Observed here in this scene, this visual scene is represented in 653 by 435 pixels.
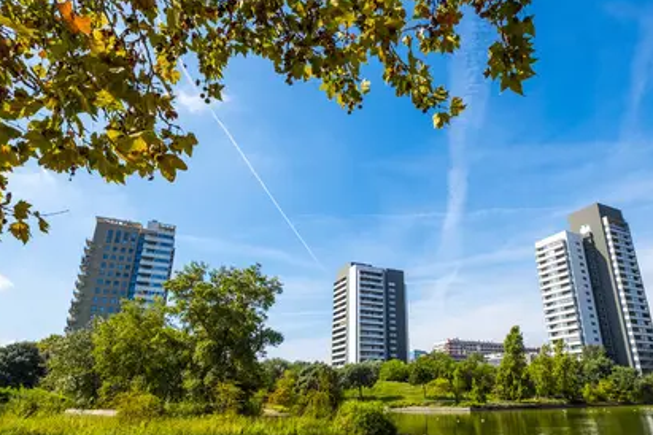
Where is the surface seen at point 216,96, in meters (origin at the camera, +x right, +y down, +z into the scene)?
(-0.83, -0.93, 3.57)

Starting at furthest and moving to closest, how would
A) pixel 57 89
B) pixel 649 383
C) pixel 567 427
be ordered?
pixel 649 383, pixel 567 427, pixel 57 89

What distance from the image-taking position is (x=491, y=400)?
47.4 meters

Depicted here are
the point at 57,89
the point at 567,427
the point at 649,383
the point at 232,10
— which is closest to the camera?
the point at 57,89

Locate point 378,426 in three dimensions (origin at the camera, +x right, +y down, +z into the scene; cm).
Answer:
(277, 1076, 2111)

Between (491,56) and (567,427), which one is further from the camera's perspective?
(567,427)

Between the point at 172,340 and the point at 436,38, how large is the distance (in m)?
30.9

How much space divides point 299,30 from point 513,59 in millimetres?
1430

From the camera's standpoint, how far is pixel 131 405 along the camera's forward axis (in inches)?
814

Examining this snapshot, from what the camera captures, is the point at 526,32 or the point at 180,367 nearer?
the point at 526,32

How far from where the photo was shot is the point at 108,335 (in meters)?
31.5

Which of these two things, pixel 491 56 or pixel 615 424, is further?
pixel 615 424

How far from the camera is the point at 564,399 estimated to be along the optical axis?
48.7 metres

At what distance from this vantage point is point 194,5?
125 inches

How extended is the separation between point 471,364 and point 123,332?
40.8 m

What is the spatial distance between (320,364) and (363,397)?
792 centimetres

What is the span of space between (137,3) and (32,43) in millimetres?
603

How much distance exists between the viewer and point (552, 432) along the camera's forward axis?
2421 cm

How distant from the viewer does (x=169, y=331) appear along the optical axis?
30211mm

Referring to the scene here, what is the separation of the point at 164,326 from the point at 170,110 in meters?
32.2

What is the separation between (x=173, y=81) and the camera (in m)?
3.52

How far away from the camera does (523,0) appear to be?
216 centimetres

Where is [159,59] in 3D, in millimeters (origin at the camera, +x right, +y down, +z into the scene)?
(-1171, -1124, 3365)
